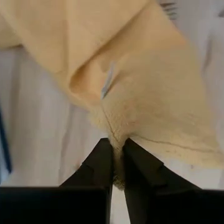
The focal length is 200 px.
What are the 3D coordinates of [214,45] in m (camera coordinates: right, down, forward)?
(0.124, -0.081, 0.258)

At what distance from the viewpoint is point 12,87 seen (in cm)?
31.8

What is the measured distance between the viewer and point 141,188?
0.07 m

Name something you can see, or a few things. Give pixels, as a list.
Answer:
- towel [113, 132]

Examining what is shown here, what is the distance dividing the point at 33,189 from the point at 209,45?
0.912ft

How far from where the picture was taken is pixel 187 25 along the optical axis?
0.26m

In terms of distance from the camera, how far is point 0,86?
0.32 m

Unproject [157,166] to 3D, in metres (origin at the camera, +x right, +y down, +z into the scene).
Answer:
(0.016, 0.020, 0.074)

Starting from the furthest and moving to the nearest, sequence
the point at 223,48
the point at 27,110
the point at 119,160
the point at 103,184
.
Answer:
the point at 27,110, the point at 223,48, the point at 119,160, the point at 103,184

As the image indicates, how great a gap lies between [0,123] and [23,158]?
7.0 cm

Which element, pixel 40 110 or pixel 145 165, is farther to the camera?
pixel 40 110

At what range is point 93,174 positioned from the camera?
0.215 ft

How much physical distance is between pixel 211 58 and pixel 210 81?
1.10 inches

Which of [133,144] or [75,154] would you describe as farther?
[75,154]

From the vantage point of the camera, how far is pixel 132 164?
7.6cm

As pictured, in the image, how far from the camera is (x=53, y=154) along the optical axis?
30.8 cm

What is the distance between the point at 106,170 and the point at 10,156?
0.31 metres

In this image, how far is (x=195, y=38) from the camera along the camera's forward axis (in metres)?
0.26
